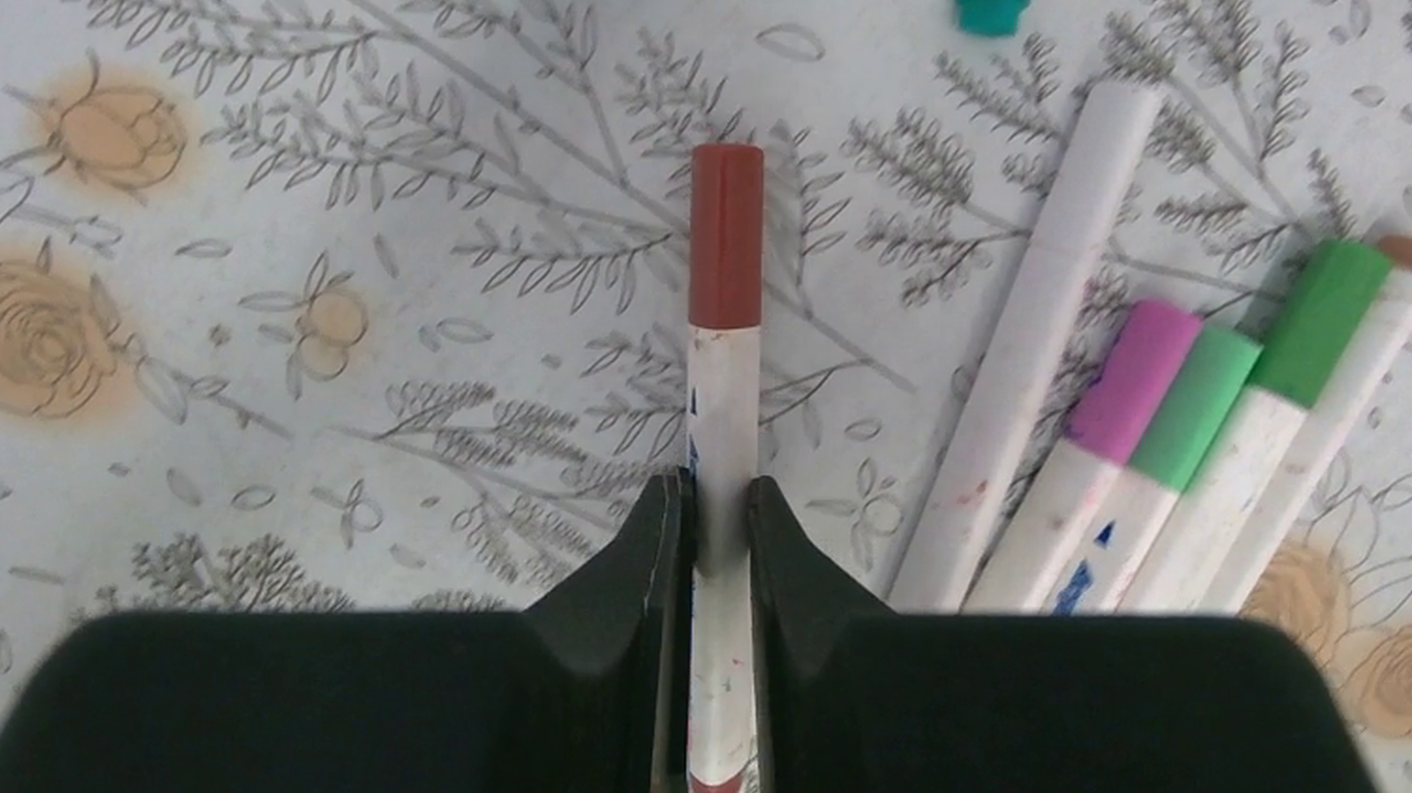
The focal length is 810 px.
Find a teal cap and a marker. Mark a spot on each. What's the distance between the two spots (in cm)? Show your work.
Teal cap: at (989, 2), depth ≈ 13.2 cm
Marker: at (952, 538), depth ≈ 14.9 cm
Offset in the image plane ≈ 9.1 cm
Depth offset = 14.9 − 13.2 = 1.7 cm
Distance = √(offset in the image plane² + depth offset²) = √(9.1² + 1.7²) = 9.3 cm
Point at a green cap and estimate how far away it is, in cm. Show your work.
Location: (1345, 275)
Edges: (1276, 393), (1361, 244)
Size in the image = √((1361 − 1276)² + (393 − 244)²) = 172 px
Actual size ≈ 3.0 cm
Depth = focal length × actual size / size in the image = 810 × 3.0 / 172 = 14.1 cm
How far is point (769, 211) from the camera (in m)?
0.144
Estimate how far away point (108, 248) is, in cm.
13.7
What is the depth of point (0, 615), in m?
0.148
